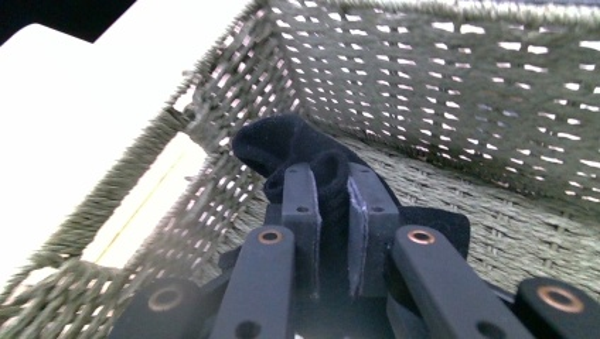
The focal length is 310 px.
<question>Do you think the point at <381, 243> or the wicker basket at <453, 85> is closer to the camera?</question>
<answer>the point at <381, 243></answer>
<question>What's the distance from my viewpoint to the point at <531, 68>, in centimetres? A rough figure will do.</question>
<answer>approximately 13 cm</answer>
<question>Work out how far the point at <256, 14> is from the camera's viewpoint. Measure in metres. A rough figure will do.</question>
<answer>approximately 0.18 m</answer>
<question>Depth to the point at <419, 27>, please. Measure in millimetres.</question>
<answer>approximately 139 mm</answer>
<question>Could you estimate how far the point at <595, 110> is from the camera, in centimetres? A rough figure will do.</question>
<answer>approximately 12 cm</answer>
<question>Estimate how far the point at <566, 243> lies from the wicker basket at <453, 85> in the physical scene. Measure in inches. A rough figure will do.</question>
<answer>approximately 4 in</answer>
